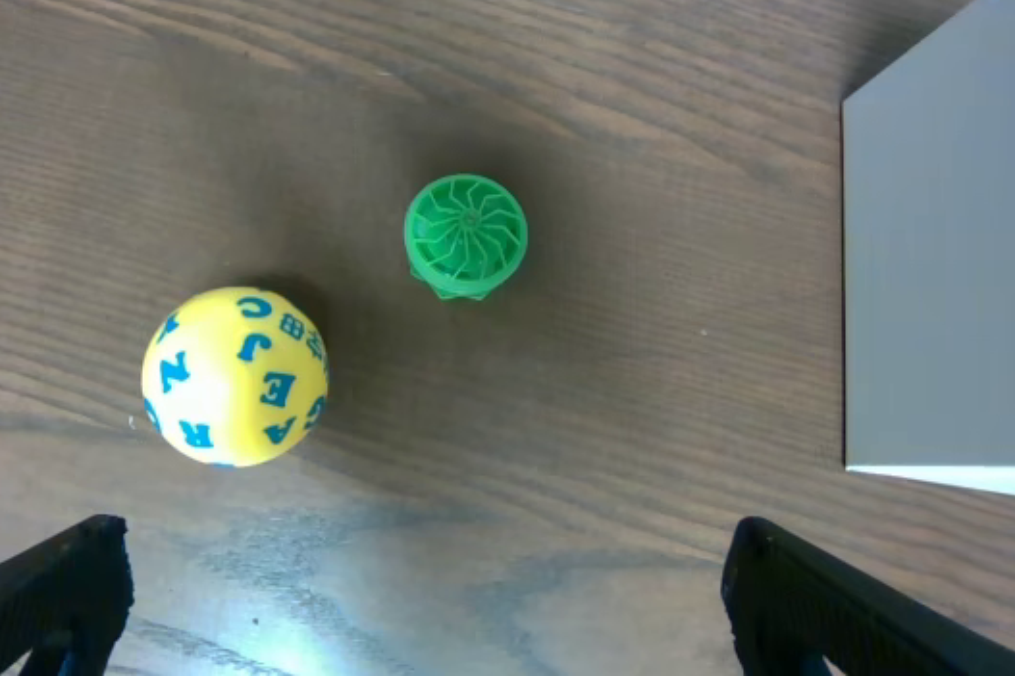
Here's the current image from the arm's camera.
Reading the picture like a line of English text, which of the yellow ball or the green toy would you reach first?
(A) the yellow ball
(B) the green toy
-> A
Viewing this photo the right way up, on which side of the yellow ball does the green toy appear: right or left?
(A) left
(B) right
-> B
